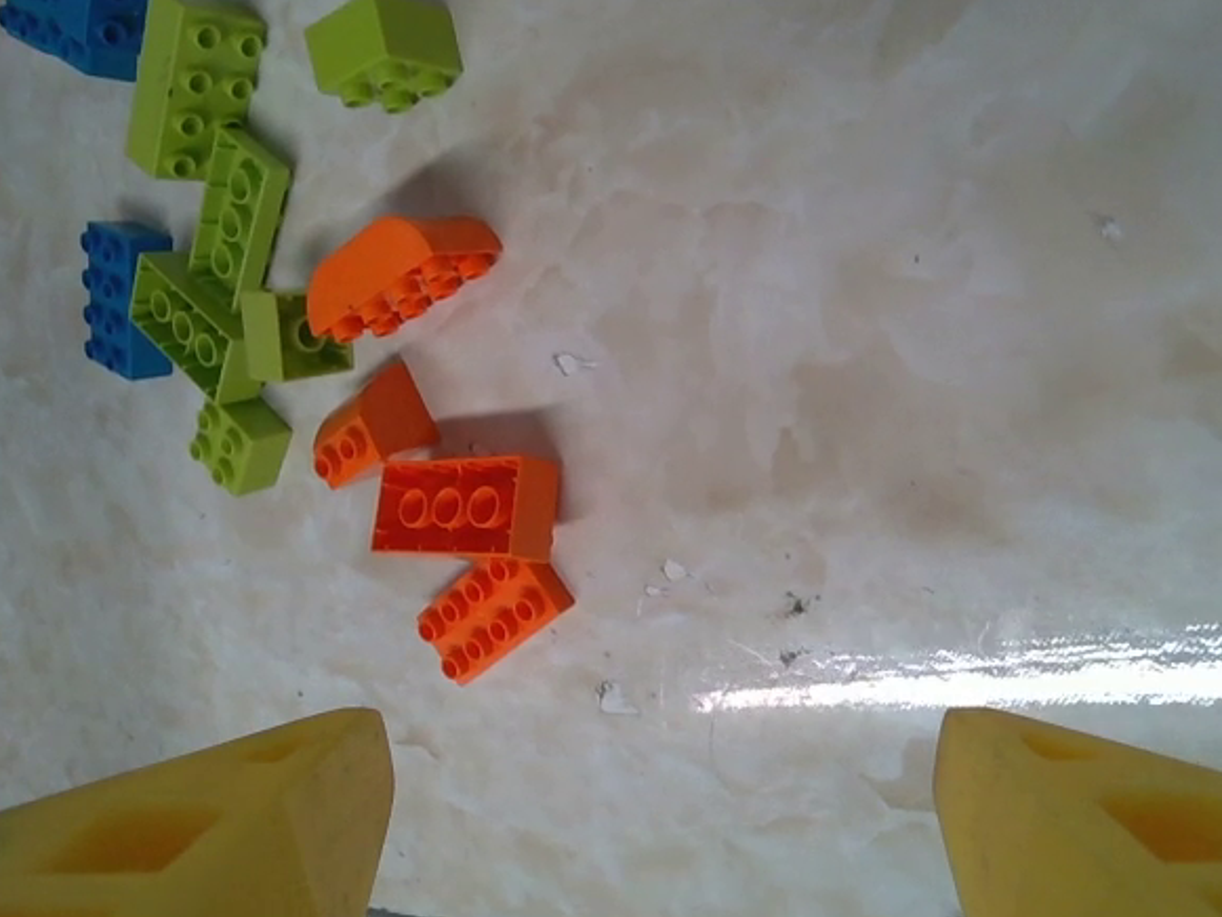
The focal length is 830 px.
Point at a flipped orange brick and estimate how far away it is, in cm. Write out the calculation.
Location: (385, 421)
Edge pixels: (313, 452), (421, 398)
Size in the image = sqrt((421 - 313)**2 + (452 - 398)**2) = 121 px
True size ~ 4.1 cm
Depth = focal length * true size / size in the image = 830 * 4.1 / 121 = 28.1 cm
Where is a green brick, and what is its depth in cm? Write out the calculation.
Location: (385, 49)
Edge pixels: (315, 68), (454, 35)
Size in the image = sqrt((454 - 315)**2 + (68 - 35)**2) = 143 px
True size ~ 4.3 cm
Depth = focal length * true size / size in the image = 830 * 4.3 / 143 = 25.0 cm
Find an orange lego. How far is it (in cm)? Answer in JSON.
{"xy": [398, 268], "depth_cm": 24.8}
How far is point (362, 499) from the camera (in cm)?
32.9
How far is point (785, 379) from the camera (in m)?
0.227
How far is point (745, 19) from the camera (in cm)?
21.2
